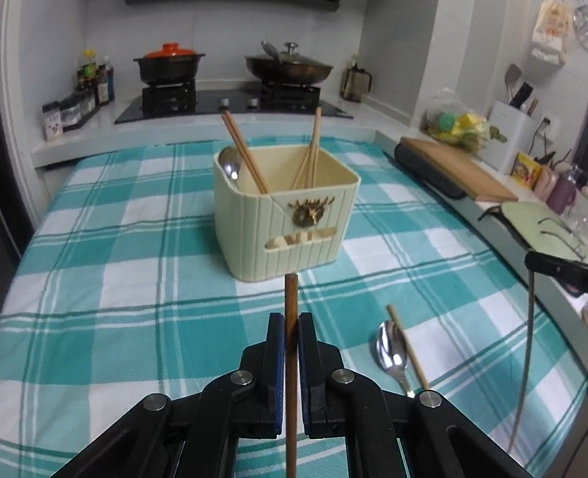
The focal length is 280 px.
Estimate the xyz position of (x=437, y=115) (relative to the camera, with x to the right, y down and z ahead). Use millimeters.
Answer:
(517, -445, 846)

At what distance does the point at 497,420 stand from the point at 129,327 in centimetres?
43.6

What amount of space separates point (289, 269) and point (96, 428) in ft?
0.952

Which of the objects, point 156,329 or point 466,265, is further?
point 466,265

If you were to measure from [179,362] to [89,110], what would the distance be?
91.9 cm

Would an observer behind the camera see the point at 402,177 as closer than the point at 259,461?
No

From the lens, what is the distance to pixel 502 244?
1.447ft

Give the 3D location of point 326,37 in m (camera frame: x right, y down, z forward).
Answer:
(0.154, -0.931, 1.050)

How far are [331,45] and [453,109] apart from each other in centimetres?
65.1

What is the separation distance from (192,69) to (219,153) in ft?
2.174

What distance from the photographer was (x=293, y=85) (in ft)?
2.872

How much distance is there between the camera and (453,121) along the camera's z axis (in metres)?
0.778

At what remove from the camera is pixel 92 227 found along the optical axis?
37.2 centimetres

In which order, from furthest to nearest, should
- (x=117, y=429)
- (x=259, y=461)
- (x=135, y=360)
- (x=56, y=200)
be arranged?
(x=56, y=200)
(x=135, y=360)
(x=259, y=461)
(x=117, y=429)

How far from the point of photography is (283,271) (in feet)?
1.149

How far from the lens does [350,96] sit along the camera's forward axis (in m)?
1.166

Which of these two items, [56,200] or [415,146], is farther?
[415,146]

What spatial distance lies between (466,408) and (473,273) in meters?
0.254

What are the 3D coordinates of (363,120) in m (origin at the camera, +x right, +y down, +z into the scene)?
(0.237, -0.402, 0.877)

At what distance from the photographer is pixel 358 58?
113.7 centimetres

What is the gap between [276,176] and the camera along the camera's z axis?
1.299 feet

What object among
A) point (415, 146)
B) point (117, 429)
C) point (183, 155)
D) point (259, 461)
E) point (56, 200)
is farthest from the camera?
point (415, 146)

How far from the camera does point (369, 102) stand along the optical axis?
1.132 meters
